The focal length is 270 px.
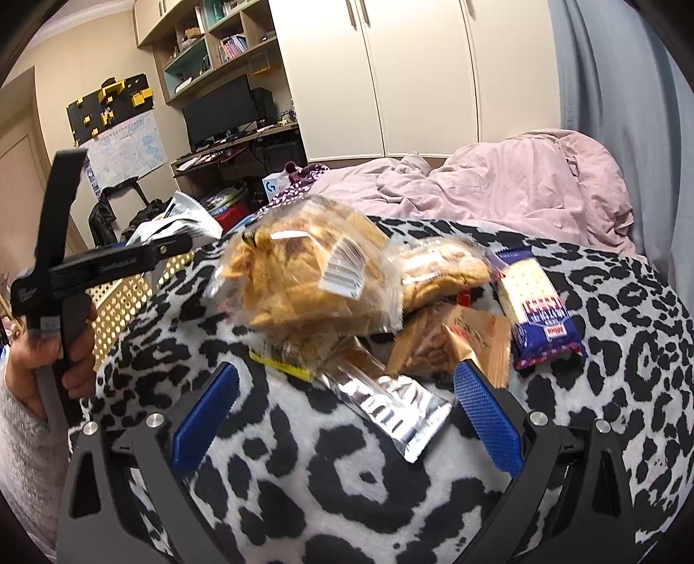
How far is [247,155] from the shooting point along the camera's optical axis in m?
1.976

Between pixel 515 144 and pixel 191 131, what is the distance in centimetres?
237.8

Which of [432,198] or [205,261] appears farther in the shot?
[432,198]

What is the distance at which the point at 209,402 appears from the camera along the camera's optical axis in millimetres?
80

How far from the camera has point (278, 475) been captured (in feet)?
0.397

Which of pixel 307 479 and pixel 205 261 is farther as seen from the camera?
pixel 205 261

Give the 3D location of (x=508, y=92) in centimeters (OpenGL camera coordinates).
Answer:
(66.7, 80.1, -72.4)

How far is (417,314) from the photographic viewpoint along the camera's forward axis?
7.02 inches

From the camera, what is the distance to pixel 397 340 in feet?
0.546

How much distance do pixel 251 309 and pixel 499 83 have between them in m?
1.224

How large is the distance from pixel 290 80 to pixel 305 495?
5.018 ft

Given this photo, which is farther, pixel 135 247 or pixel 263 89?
pixel 263 89

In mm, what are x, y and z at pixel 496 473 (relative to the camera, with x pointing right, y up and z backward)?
(80, -99, -99)

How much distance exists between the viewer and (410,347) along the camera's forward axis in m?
0.153

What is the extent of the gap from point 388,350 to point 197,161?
199.5 centimetres

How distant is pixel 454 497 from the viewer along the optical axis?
9.6cm

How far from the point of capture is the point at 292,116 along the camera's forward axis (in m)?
1.358

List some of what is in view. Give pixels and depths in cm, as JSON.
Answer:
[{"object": "silver foil packet", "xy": [391, 408], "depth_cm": 13.4}, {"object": "basket", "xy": [126, 299], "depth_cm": 26.0}, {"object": "blue cracker packet", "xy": [538, 312], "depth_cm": 14.9}, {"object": "black-and-white leopard blanket", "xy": [347, 499], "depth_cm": 10.7}, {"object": "brown packet", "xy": [456, 342], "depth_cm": 13.6}]
